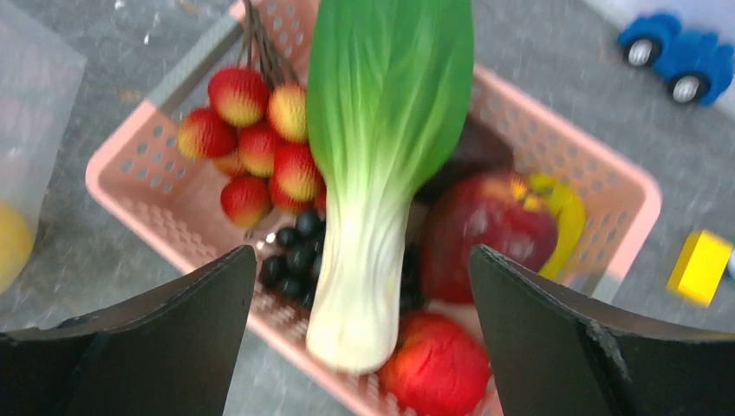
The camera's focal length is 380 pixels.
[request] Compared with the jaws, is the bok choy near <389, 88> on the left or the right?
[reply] right
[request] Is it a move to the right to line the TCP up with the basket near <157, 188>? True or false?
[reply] false
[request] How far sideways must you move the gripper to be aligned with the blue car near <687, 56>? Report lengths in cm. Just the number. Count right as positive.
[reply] 26.9
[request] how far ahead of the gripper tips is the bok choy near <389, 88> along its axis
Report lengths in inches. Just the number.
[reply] 3.4
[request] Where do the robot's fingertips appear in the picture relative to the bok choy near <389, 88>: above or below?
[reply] below
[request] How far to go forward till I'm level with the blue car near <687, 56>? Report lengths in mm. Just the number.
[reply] 212
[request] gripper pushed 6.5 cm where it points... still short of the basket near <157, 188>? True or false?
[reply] true
